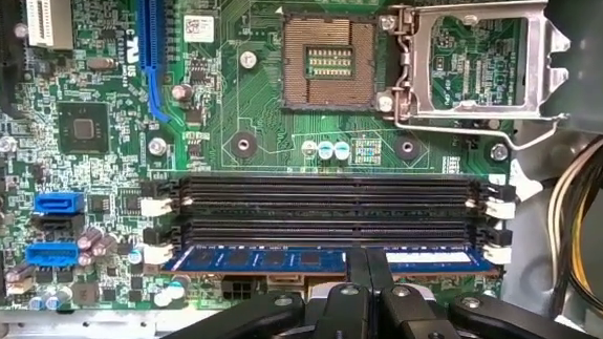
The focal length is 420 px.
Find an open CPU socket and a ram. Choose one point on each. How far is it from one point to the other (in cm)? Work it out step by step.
Open CPU socket: pixel (330, 60), depth ≈ 18.4 cm
Ram: pixel (261, 260), depth ≈ 17.5 cm
Offset across the image ≈ 9.1 cm
Depth offset = 18.4 - 17.5 = 0.9 cm
Total distance = √(offset across the image² + depth offset²) = √(9.1² + 0.9²) = 9.1 cm
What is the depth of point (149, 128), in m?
0.185
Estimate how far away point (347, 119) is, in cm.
18.8
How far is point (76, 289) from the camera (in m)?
0.191
